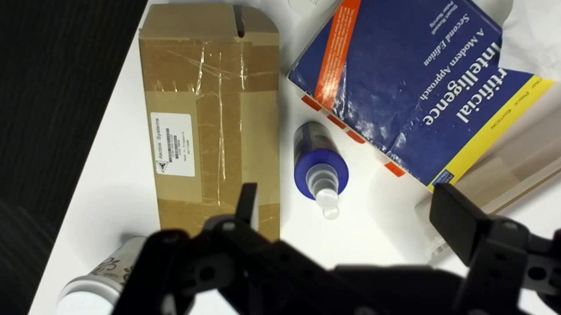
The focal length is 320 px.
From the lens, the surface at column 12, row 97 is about 119.5 centimeters away.
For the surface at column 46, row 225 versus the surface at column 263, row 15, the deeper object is the surface at column 46, row 225.
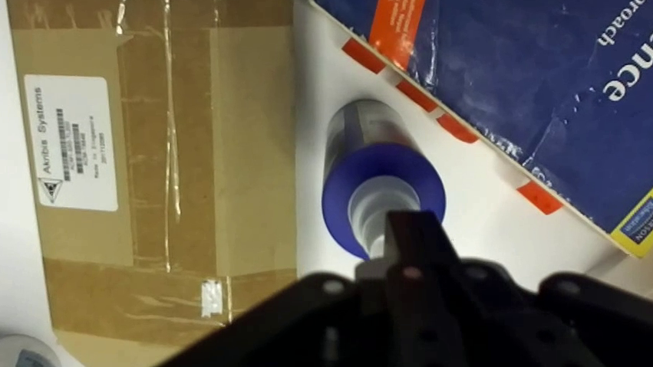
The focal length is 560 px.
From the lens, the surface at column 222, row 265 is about 31.7 centimeters away.
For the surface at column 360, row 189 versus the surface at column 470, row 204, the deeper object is the surface at column 470, row 204.
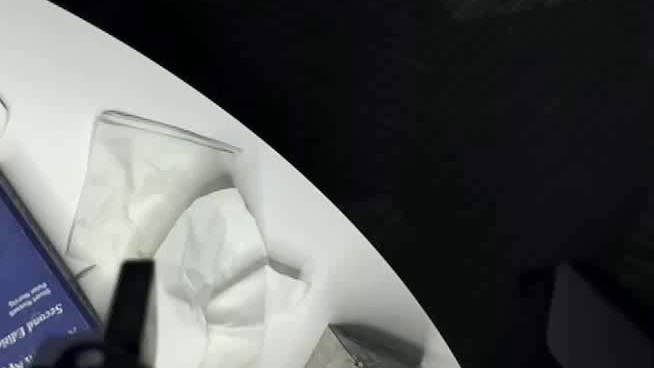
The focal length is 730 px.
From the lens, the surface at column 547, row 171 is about 168.7 centimeters away.
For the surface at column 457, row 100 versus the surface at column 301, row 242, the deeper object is the surface at column 457, row 100.
